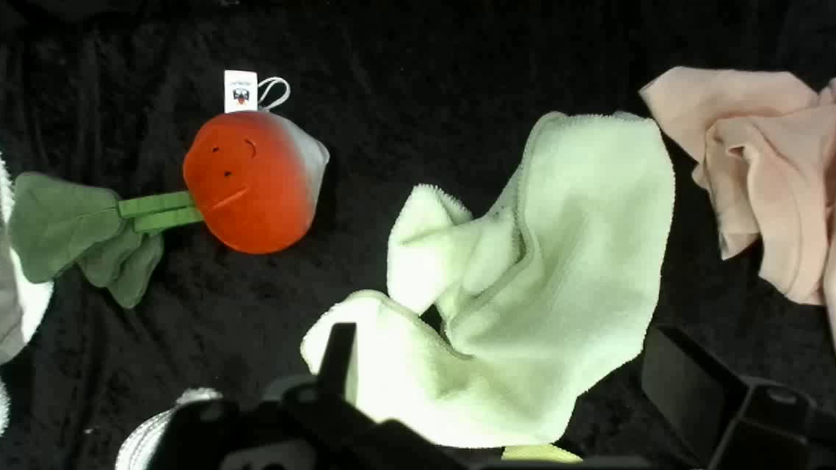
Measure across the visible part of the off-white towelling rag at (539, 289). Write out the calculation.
Actual size ≈ 14.6 cm
Opposite edges: (411, 194), (631, 358)
Size in pixels = √((631 − 411)² + (358 − 194)²) = 274 px
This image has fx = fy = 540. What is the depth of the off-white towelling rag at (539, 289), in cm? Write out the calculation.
Distance = focal length × actual size / size in pixels = 540 × 14.6 / 274 = 28.8 cm
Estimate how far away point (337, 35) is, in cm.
32.5
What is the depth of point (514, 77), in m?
0.317
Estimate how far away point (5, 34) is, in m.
0.348
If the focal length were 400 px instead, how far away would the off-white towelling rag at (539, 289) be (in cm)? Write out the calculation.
Distance = focal length × actual size / size in pixels = 400 × 14.6 / 274 = 21.3 cm
